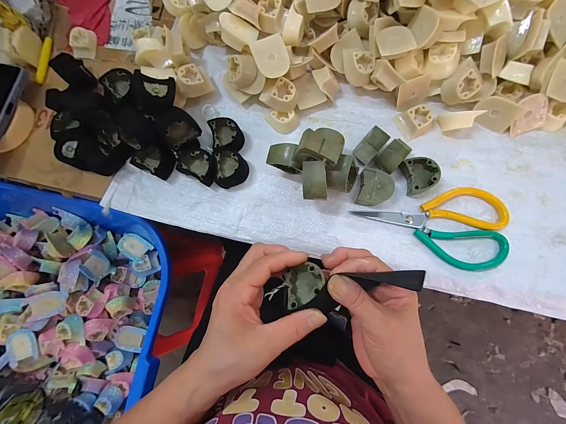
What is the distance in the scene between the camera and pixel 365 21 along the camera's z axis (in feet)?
1.09

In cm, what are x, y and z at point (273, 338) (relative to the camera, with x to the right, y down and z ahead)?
(-0.8, 10.2, 20.1)

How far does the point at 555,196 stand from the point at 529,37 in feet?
0.66

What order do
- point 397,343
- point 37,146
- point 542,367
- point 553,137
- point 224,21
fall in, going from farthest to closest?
point 542,367 → point 37,146 → point 553,137 → point 224,21 → point 397,343

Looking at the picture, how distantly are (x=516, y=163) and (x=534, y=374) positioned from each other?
102.5cm

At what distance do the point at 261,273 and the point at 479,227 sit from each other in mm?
297

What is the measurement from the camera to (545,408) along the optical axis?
0.87m

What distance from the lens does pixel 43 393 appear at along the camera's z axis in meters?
0.42

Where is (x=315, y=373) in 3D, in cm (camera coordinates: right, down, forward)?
(3.6, 17.7, 27.5)

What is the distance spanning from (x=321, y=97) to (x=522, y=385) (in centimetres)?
123.5

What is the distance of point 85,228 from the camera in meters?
0.47

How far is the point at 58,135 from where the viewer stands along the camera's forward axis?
359 millimetres

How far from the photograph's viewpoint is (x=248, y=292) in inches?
8.30

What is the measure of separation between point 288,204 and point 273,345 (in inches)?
7.55

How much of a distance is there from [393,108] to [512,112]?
0.472ft

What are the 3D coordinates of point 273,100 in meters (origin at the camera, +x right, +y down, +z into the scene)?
(-0.013, -0.151, 0.339)

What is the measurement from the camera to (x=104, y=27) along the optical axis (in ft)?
1.34

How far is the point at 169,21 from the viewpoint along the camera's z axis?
0.41 m

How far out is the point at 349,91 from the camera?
375mm

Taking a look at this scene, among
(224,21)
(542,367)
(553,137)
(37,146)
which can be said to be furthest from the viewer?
(542,367)

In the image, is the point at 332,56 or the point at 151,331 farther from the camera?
the point at 151,331

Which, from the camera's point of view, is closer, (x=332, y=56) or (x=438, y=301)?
(x=332, y=56)

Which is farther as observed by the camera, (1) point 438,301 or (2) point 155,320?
(1) point 438,301
